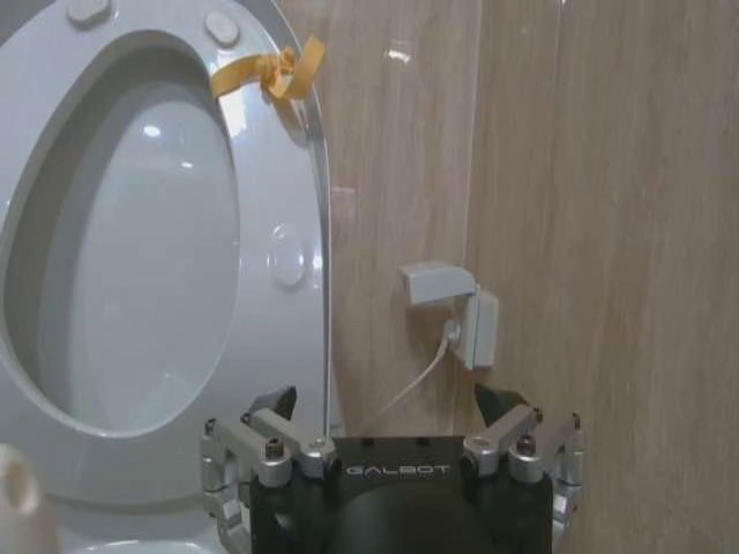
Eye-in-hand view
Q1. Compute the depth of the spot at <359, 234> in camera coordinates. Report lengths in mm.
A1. 688

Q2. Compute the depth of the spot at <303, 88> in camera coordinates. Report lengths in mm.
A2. 349

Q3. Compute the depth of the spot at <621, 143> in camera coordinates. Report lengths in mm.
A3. 391

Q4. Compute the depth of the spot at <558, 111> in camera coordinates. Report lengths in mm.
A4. 495

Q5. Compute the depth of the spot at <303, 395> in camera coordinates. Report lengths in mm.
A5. 344

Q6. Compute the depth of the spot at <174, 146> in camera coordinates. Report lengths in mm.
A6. 409

